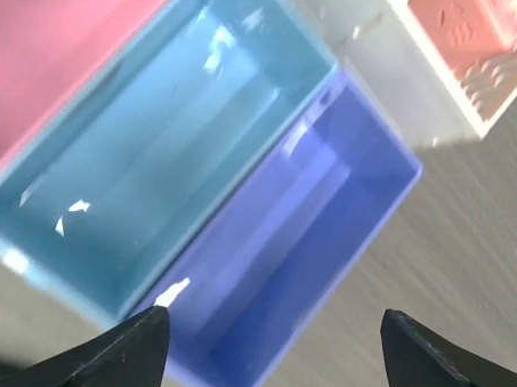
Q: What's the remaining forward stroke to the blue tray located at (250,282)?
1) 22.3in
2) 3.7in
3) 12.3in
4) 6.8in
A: 2
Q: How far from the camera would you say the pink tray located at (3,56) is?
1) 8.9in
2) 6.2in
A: 1
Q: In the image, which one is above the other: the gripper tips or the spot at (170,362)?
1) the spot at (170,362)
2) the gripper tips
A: 2
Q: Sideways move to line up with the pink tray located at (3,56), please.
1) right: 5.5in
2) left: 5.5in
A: 2
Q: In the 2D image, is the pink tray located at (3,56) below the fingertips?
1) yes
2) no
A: 2
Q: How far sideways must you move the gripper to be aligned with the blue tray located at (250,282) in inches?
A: left: 0.7in
